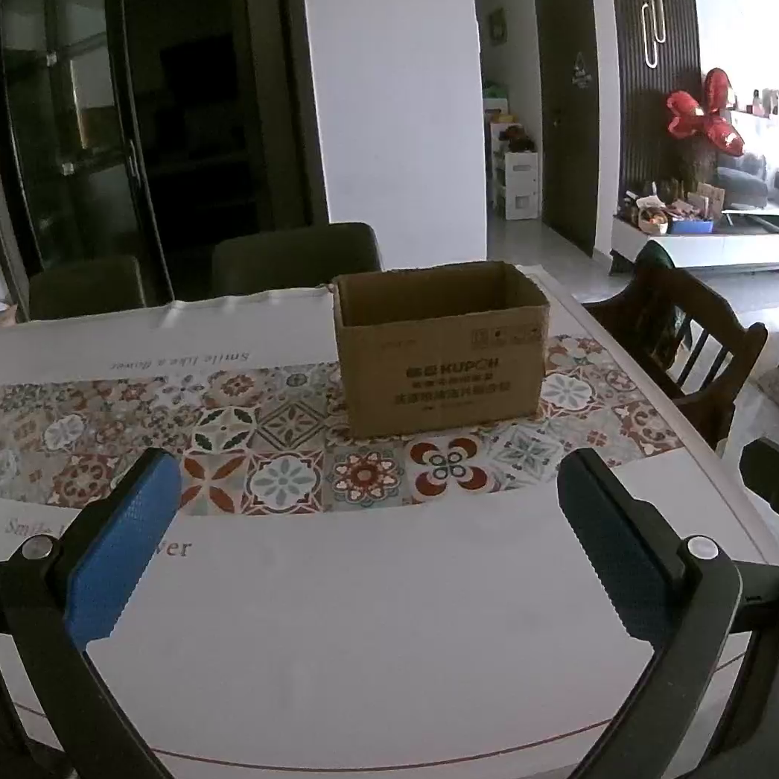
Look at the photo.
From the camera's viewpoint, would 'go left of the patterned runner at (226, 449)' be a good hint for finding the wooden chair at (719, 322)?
No

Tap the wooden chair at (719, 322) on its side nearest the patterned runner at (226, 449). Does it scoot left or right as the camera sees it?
Right

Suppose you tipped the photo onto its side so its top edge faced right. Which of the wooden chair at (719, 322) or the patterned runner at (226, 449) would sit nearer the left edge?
The patterned runner

